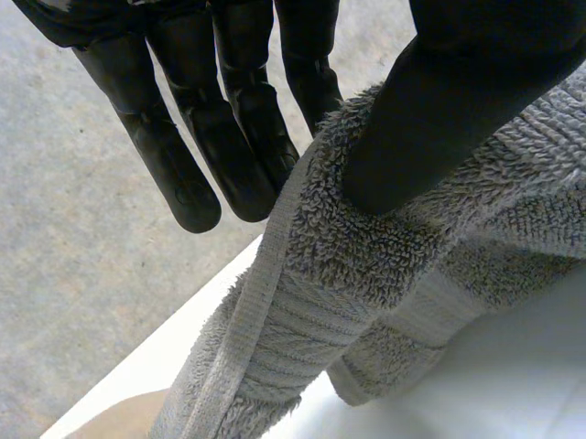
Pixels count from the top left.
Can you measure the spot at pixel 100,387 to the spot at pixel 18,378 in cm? 11.5 cm.
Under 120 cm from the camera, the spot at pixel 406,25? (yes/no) Yes.
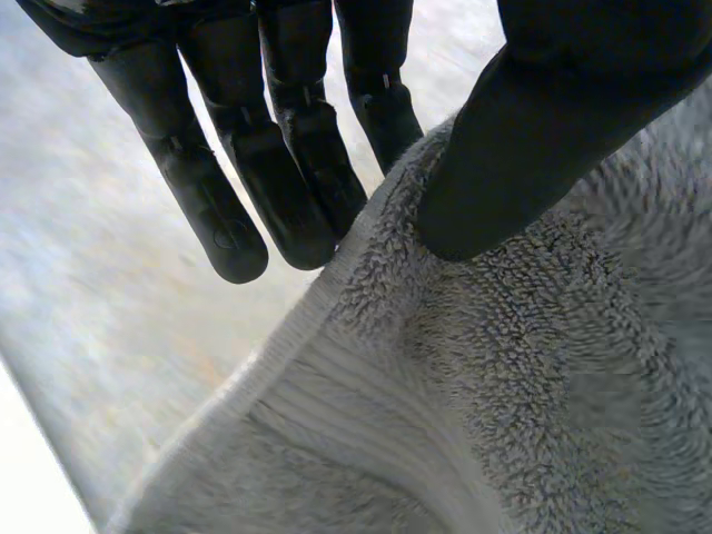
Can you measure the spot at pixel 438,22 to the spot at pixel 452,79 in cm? 10.1 cm.
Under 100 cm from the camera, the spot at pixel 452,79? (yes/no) Yes.
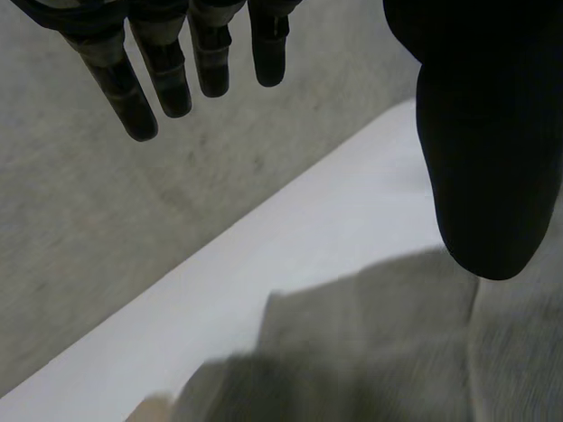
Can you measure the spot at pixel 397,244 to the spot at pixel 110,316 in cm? 46.6 cm.
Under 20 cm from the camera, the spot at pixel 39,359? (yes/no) No.
